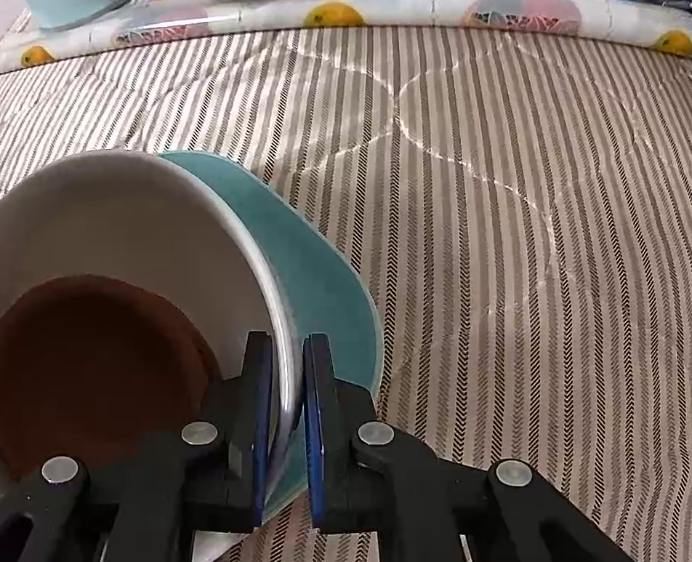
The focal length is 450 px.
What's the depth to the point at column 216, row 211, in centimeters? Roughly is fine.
The point at column 216, row 211 sits about 10 centimeters away.
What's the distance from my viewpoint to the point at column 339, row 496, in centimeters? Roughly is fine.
Looks like 7 centimeters.
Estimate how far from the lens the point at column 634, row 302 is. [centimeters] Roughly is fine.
I'd say 18 centimeters.
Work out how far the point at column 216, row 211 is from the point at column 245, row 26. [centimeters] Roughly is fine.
~21 centimeters
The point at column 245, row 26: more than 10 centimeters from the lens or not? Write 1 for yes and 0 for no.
1
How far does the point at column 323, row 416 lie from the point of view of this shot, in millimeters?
It's roughly 88 millimeters from the lens.
